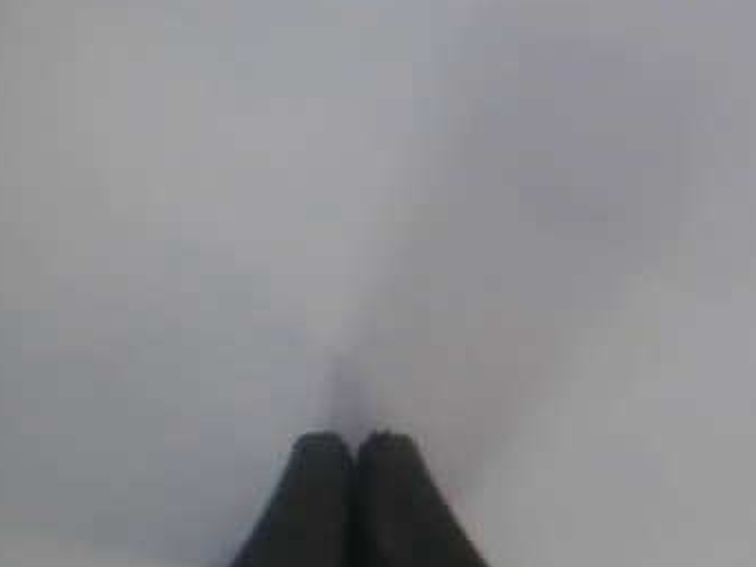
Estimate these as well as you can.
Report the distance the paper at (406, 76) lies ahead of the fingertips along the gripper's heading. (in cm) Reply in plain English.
Looks like 2.0 centimetres.

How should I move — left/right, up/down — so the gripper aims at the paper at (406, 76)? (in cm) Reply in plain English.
0.6 centimetres to the right and 4.5 centimetres up, roughly.

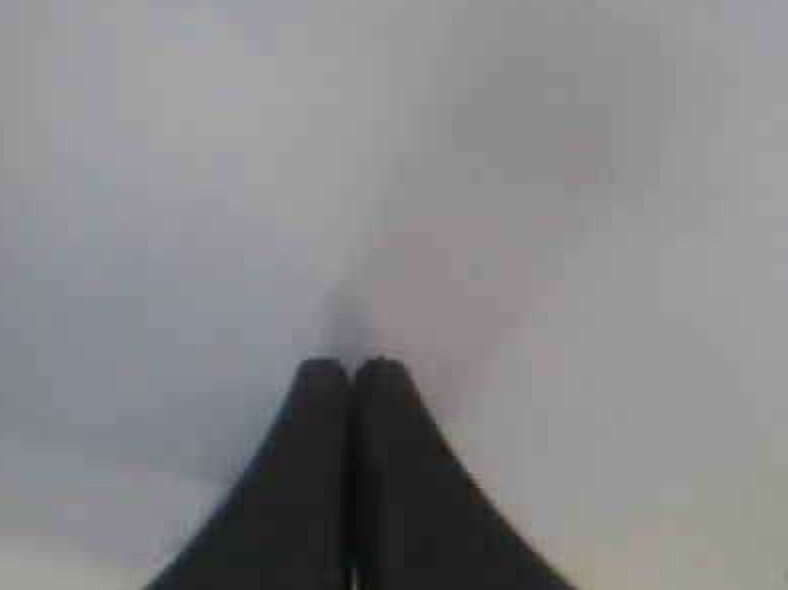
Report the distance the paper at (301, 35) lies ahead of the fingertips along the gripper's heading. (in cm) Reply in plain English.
Looks like 1.9 centimetres.

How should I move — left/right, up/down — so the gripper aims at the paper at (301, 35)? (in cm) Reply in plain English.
0.6 centimetres to the left and 4.5 centimetres up, roughly.

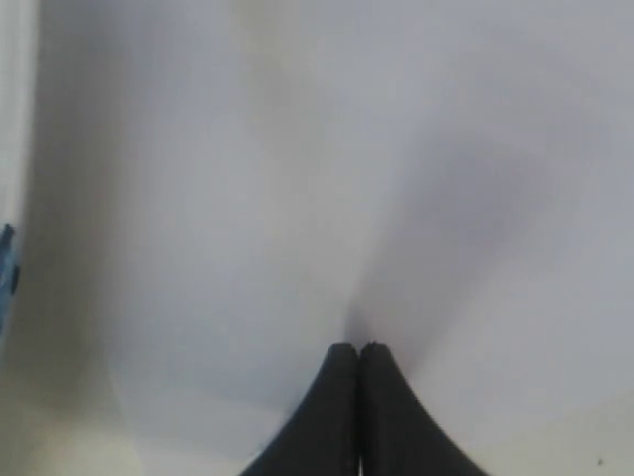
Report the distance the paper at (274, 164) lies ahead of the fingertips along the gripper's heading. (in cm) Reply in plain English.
Looks like 1.7 centimetres.

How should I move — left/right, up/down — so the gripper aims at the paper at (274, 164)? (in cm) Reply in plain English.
1.8 centimetres to the left and 4.6 centimetres up, roughly.

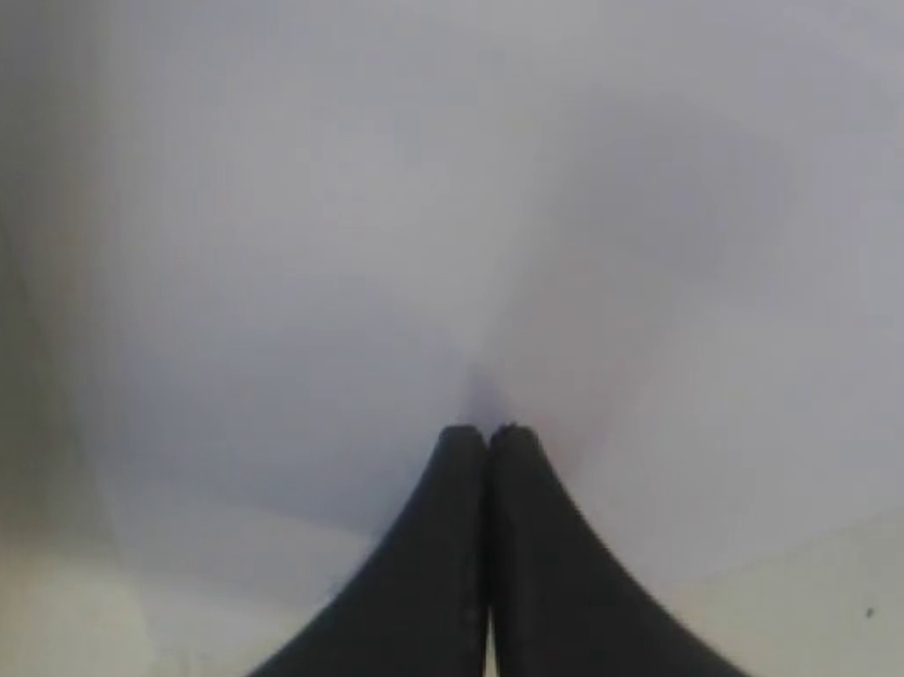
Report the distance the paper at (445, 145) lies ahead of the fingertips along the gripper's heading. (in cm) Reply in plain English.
Looks like 1.9 centimetres.

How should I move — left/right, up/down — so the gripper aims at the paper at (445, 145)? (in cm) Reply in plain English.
0.6 centimetres to the left and 4.5 centimetres up, roughly.

